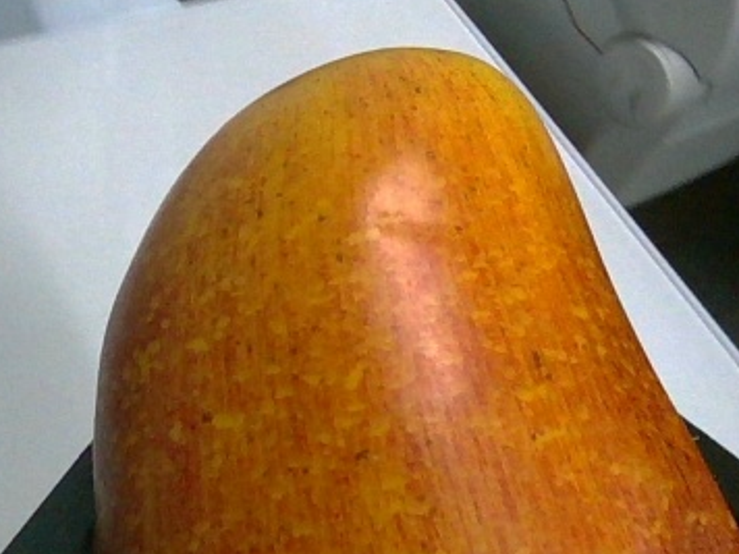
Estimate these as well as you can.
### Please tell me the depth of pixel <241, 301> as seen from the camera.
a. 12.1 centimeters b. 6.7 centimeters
b

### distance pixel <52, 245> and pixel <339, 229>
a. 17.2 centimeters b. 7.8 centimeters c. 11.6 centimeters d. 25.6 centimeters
a

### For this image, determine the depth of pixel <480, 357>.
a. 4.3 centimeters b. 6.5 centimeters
b

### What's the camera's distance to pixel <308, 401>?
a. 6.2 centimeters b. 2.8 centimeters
a

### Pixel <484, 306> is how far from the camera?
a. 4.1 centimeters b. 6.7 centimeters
b

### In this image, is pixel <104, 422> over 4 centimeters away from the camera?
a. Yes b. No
a

